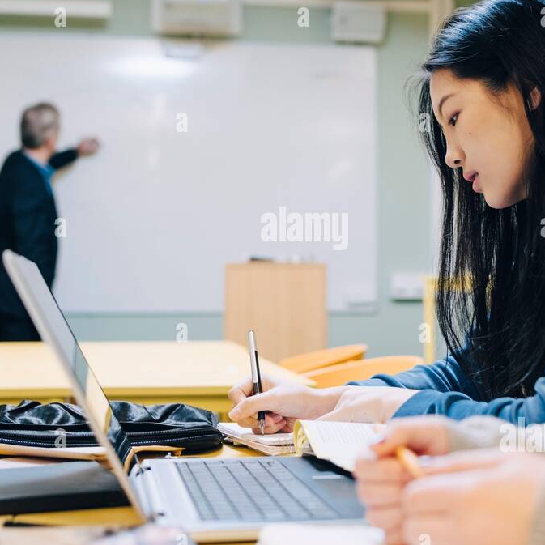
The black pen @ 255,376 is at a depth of 137.0 cm.
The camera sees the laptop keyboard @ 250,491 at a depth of 94.0 cm.
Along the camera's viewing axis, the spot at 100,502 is 91.5 cm out.
